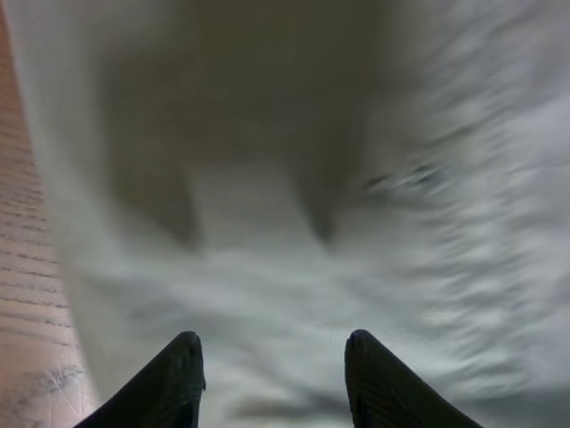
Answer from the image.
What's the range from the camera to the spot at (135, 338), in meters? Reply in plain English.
Relative to the camera, the spot at (135, 338) sits at a depth of 0.189 meters.
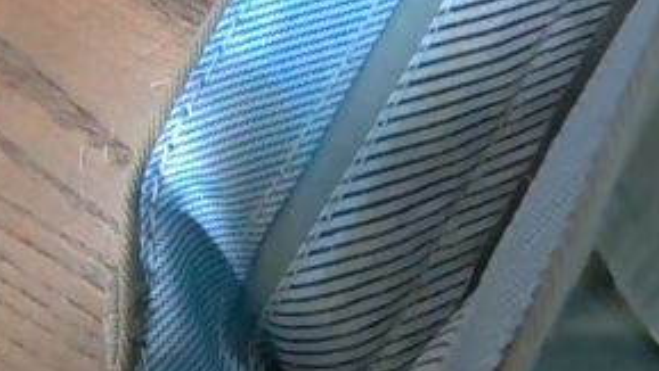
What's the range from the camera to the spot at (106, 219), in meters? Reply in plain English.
Relative to the camera, the spot at (106, 219) sits at a depth of 0.156 meters.
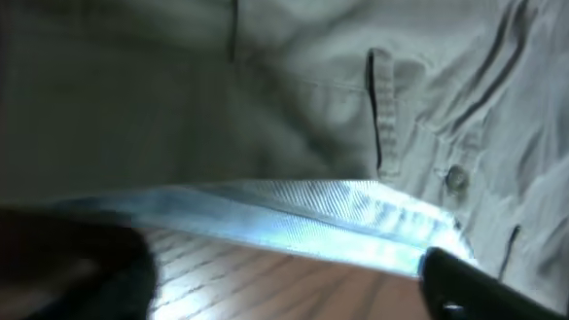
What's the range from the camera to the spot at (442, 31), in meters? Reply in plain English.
Relative to the camera, the spot at (442, 31) sits at a depth of 0.144 meters.
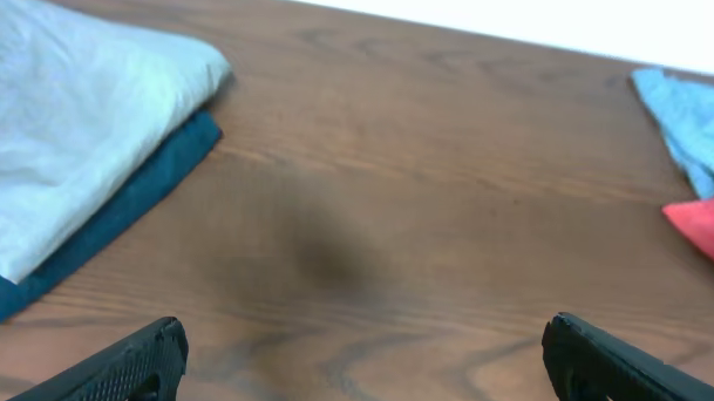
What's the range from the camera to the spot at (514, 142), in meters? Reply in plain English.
Relative to the camera, the spot at (514, 142) sits at a depth of 0.521 meters.
